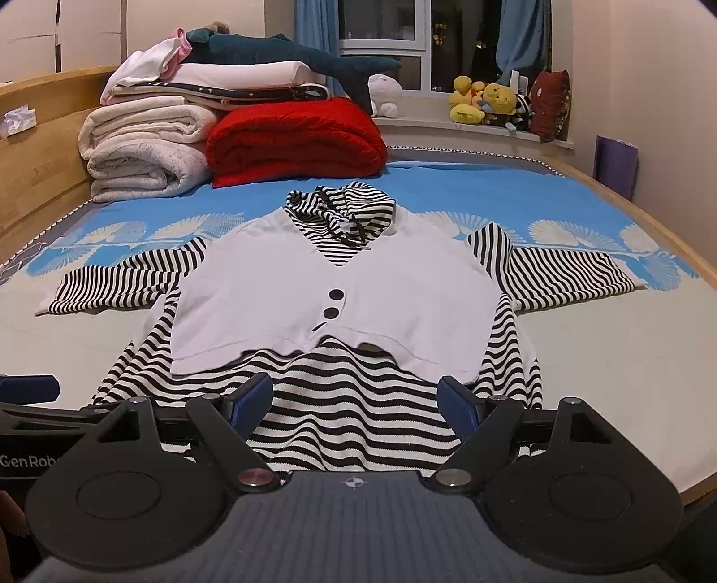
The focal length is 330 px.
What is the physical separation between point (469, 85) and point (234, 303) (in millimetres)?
1606

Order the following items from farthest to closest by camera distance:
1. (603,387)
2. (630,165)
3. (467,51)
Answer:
(467,51), (630,165), (603,387)

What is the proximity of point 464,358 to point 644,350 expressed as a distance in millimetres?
305

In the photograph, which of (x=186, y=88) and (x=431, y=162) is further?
(x=431, y=162)

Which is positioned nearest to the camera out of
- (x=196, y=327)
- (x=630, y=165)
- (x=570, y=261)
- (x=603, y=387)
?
(x=603, y=387)

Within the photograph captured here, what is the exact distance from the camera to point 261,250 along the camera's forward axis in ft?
1.995

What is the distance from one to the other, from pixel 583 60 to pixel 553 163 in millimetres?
604

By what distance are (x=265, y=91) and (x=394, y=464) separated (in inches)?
44.22

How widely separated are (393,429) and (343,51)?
237.3 cm

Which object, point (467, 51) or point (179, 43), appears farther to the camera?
point (467, 51)

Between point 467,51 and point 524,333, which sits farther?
point 467,51

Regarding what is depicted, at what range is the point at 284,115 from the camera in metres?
0.876

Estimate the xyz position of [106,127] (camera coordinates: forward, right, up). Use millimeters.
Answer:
(889, -973, 672)

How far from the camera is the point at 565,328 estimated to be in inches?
16.18

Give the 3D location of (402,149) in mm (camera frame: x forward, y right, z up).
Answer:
(1382, 196, 677)

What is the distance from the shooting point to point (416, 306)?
460mm

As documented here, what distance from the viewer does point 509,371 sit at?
325 mm

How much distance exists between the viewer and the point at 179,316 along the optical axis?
43.1cm

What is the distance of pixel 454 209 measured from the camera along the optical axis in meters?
0.781

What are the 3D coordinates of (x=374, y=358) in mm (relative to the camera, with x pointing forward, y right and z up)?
(368, 18, -64)

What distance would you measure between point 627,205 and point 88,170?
195.3 centimetres

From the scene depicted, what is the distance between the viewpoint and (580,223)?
736 mm

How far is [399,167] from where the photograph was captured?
1132 millimetres
